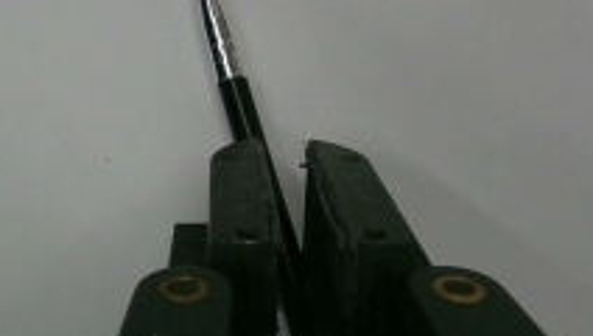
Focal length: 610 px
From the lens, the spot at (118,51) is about 12 cm away.
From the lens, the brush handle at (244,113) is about 12 cm away.
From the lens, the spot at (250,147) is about 9 cm away.
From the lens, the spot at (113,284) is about 11 cm away.
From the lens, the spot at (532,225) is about 12 cm away.
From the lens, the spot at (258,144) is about 9 cm away.
